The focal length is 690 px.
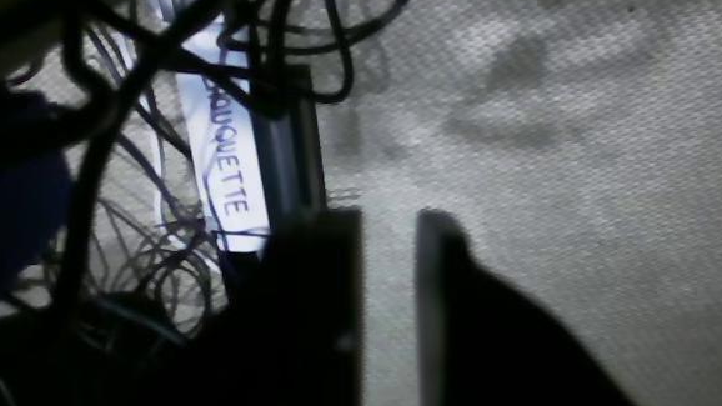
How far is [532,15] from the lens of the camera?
2.102ft

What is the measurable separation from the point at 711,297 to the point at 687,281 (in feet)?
0.122

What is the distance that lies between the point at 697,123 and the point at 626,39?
0.114m

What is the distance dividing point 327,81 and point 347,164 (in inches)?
3.28

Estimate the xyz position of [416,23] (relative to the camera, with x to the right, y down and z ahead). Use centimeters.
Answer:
(5.1, -15.9, 64.7)

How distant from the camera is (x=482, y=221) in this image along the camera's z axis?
722mm

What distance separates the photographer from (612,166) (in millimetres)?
693

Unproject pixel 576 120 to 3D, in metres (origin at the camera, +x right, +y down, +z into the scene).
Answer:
(0.210, -0.077, 0.676)

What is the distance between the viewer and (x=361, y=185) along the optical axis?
0.712 meters

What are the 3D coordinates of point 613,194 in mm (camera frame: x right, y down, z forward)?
(261, -7, 705)

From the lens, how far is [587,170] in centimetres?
69.6

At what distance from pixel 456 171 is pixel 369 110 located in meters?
0.108

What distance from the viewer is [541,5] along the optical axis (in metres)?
0.638

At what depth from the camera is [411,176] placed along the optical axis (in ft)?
2.316

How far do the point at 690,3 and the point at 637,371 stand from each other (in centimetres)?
41.5

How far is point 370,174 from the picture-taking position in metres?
0.706

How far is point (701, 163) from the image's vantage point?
0.689 m
